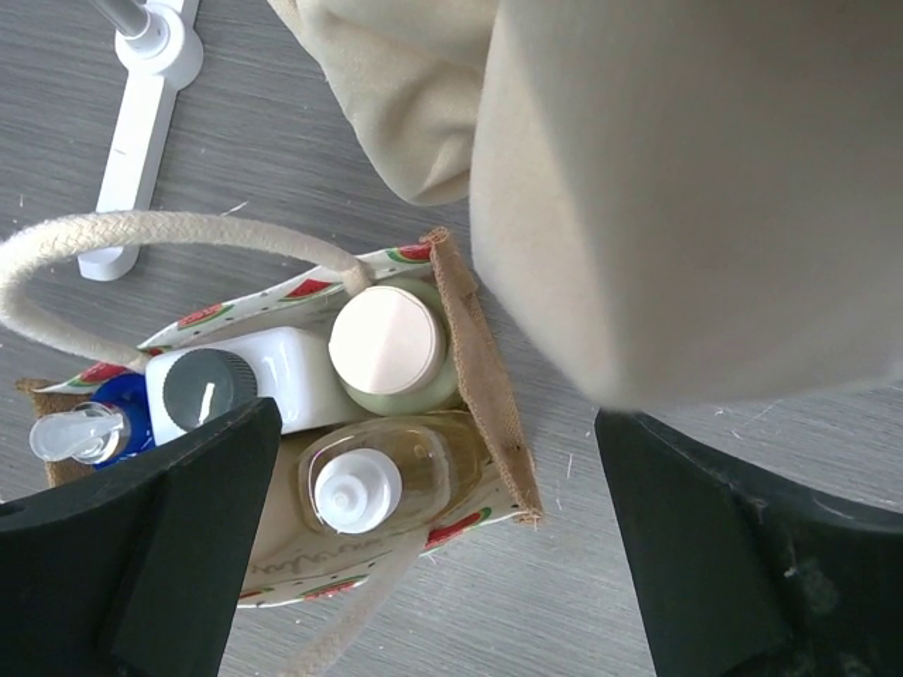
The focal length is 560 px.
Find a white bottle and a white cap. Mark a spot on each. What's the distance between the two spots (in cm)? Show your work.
White bottle: at (195, 384), depth ≈ 22.2 cm
White cap: at (359, 485), depth ≈ 20.5 cm
Difference in the image plane ≈ 7.8 cm
Depth difference = 22.2 − 20.5 = 1.7 cm
Total distance = √(difference in the image plane² + depth difference²) = √(7.8² + 1.7²) = 8.0 cm
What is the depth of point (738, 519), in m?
0.08
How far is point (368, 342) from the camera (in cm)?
23.8
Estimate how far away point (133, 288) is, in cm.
42.8
